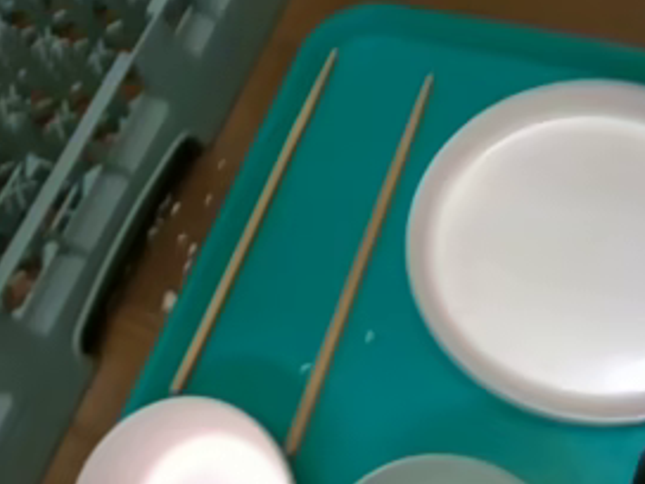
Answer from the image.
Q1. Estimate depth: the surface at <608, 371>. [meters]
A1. approximately 0.39 m

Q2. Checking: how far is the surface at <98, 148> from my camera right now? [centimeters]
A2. approximately 42 cm

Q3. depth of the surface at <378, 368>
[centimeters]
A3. approximately 42 cm

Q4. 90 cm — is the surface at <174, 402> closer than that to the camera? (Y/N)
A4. Y

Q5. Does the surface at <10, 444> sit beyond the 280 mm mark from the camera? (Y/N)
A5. Y

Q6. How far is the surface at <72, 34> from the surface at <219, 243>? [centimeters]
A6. approximately 22 cm

